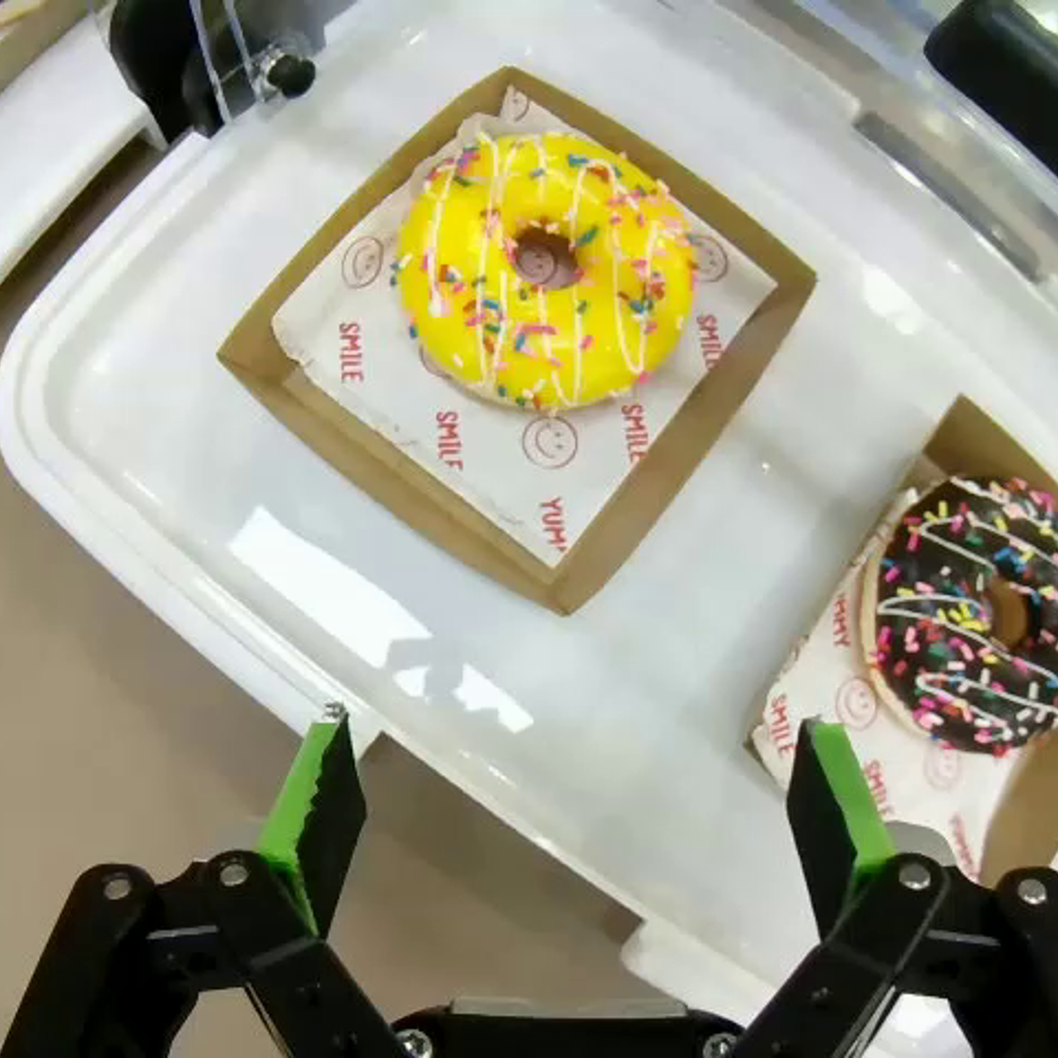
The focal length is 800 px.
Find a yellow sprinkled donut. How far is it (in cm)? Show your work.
Position in the image: (545, 270)
Edges: (413, 210), (678, 335)
Span in pixels = √((678 - 413)² + (335 - 210)²) = 293 px
Actual span ≈ 9.0 cm
Distance from the camera = focal length × actual span / span in pixels = 800 × 9.0 / 293 = 24.6 cm
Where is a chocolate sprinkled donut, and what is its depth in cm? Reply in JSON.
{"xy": [986, 613], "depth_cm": 22.6}
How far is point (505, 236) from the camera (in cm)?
23.3
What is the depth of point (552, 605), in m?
0.229
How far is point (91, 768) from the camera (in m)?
0.231
